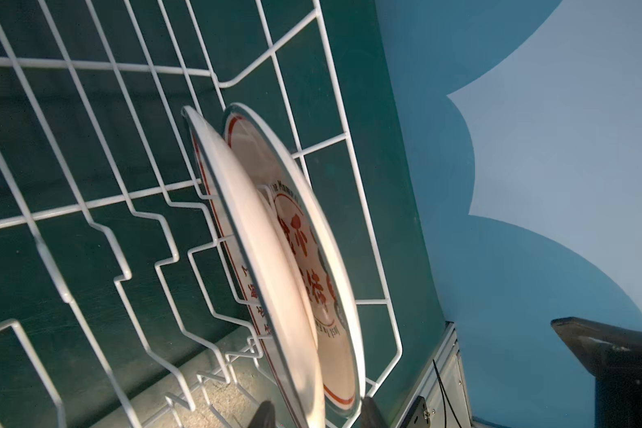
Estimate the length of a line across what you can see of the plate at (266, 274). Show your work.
True size ≈ 12.1 cm
Edge pixels: (205, 120), (324, 426)
Apparent size = √((324 − 205)² + (426 − 120)²) = 328 px
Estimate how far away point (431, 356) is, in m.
0.579
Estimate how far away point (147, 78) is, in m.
0.207
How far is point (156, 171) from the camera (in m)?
0.211
